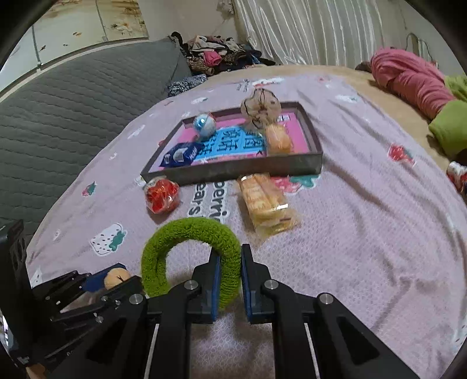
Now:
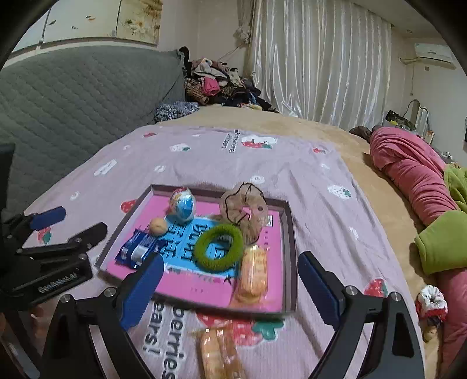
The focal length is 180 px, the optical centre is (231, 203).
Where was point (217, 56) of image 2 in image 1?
[209, 31]
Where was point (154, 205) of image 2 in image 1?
[187, 134]
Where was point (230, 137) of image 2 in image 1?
[241, 85]
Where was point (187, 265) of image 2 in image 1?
[223, 152]
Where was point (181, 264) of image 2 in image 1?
[218, 153]
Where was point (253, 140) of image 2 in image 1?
[262, 82]
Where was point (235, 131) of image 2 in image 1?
[245, 80]
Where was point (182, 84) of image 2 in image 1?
[185, 63]
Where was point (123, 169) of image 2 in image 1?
[153, 126]
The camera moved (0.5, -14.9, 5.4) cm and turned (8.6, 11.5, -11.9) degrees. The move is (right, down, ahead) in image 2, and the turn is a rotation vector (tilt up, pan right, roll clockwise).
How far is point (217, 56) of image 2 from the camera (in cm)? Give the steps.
Same point in image 1: (209, 31)
Lens distortion: too large to triangulate
Depth ≈ 186.2 cm
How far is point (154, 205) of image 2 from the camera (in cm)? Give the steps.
Same point in image 1: (187, 134)
Lens distortion: too large to triangulate
Depth ≈ 36.8 cm
